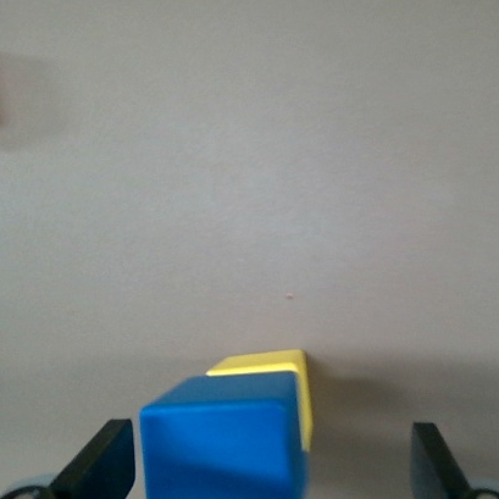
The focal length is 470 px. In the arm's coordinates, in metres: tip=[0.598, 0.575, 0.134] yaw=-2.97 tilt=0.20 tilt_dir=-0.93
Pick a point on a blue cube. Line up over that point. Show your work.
Blue cube: at (223, 476)
Going straight down, the gripper lands at: (278, 434)
Error right in the image ≈ -0.016 m
Error up in the image ≈ -0.009 m
Image right, in the arm's axes = (cos(yaw), sin(yaw)) = (cos(-2.97), sin(-2.97)) = (-0.985, -0.171)
Image up, in the arm's axes = (-sin(yaw), cos(yaw)) = (0.171, -0.985)
Move = error right × image right + error up × image up = -0.016 × (-0.985, -0.171) + (-0.009) × (0.171, -0.985) = (0.014, 0.012) m
New position = tip + move = (0.598, 0.575) + (0.014, 0.012) = (0.612, 0.587) m
Length of the move = √(0.014² + 0.012²) = 0.018 m
Lined up already (within 0.02 m)? 0.018 < 0.02, so yes
